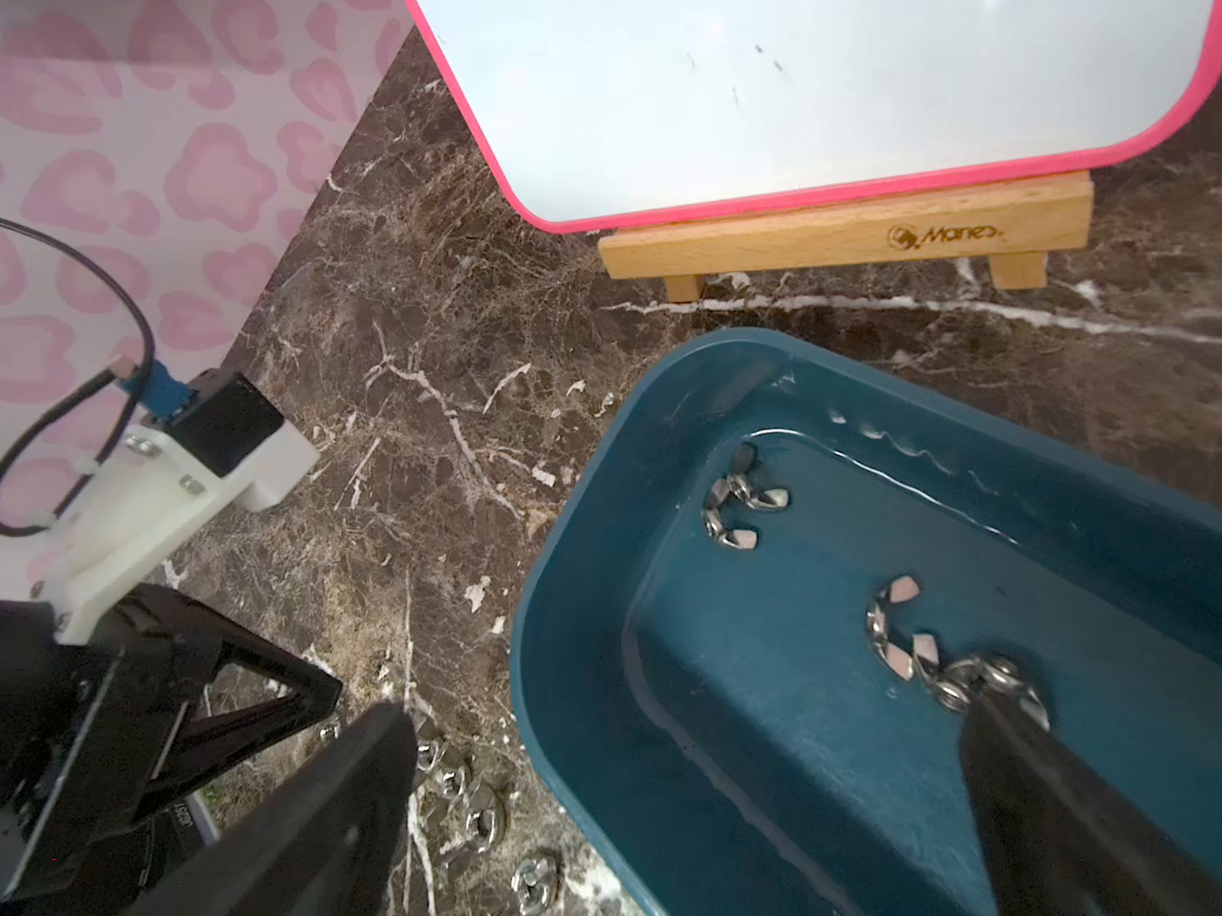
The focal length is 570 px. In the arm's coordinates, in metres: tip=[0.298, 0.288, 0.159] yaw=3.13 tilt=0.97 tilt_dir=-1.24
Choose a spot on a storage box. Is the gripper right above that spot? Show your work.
Storage box: at (575, 606)
Spot straight below the gripper: (848, 713)
Offset right in the picture ≈ -0.098 m
Offset up in the picture ≈ 0.036 m
Picture right, in the arm's axes = (cos(yaw), sin(yaw)) = (cos(3.13), sin(3.13)) = (-1.000, 0.012)
Picture up, in the arm's axes = (-sin(yaw), cos(yaw)) = (-0.012, -1.000)
Move = offset right × picture right + offset up × picture up = -0.098 × (-1.000, 0.012) + 0.036 × (-0.012, -1.000) = (0.098, -0.037) m
Goal = tip + move = (0.298, 0.288) + (0.098, -0.037) = (0.396, 0.251) m
Length of the move = √(0.098² + (-0.037)²) = 0.105 m
Lined up (within 0.02 m)? 0.105 ≥ 0.02, so no
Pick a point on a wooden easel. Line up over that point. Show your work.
Wooden easel: at (846, 237)
Spot straight below the gripper: (848, 713)
Offset right in the picture ≈ 0.029 m
Offset up in the picture ≈ 0.152 m
Picture right, in the arm's axes = (cos(yaw), sin(yaw)) = (cos(3.13), sin(3.13)) = (-1.000, 0.012)
Picture up, in the arm's axes = (-sin(yaw), cos(yaw)) = (-0.012, -1.000)
Move = offset right × picture right + offset up × picture up = 0.029 × (-1.000, 0.012) + 0.152 × (-0.012, -1.000) = (-0.031, -0.152) m
Goal = tip + move = (0.298, 0.288) + (-0.031, -0.152) = (0.267, 0.136) m
Length of the move = √((-0.031)² + (-0.152)²) = 0.155 m
Lined up before moving (within 0.02 m)? 0.155 ≥ 0.02, so no
